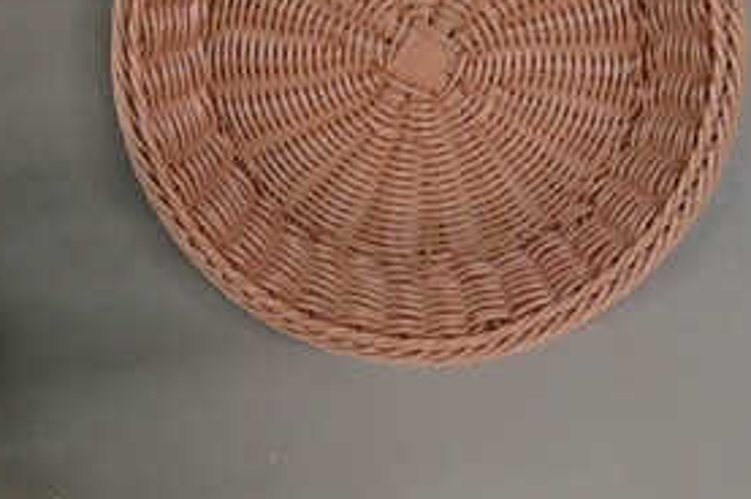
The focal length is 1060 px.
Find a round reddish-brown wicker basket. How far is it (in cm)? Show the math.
Location: (427, 50)
Edge pixels: (115, 46), (741, 46)
Apparent size = 741 - 115 = 626 px
Actual size: about 28.9 cm
Distance = focal length * actual size / apparent size = 1060 * 28.9 / 626 = 48.9 cm
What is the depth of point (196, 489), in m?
0.614
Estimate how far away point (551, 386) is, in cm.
58.1
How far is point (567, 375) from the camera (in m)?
0.579
